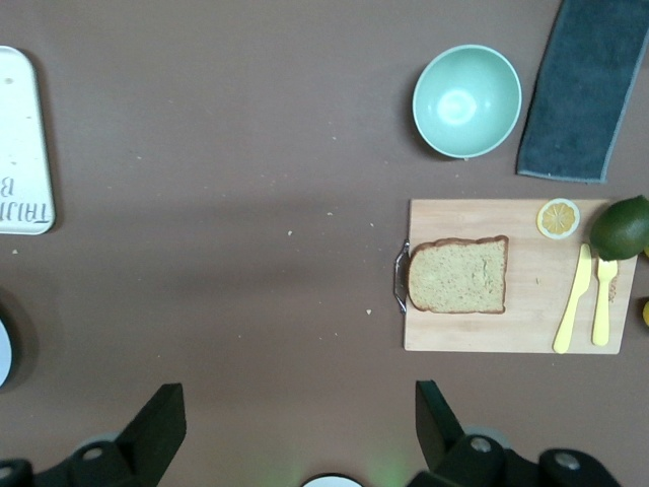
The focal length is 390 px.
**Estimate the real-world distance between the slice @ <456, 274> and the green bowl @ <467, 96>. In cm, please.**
~24.8cm.

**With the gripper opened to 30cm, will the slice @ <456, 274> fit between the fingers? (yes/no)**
Yes.

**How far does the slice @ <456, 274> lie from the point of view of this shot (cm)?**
~58.0cm.

